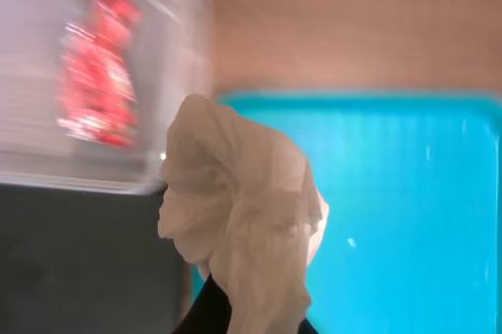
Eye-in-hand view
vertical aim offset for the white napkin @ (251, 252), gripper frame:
Up: 0.021 m.
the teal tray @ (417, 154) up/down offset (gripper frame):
Down: 0.064 m.
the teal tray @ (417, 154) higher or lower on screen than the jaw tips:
Higher.
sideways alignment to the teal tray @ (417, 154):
Right: 0.166 m.
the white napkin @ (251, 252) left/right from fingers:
Right: 0.002 m.
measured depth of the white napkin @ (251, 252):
0.072 m.
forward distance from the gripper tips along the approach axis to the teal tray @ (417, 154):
0.211 m.
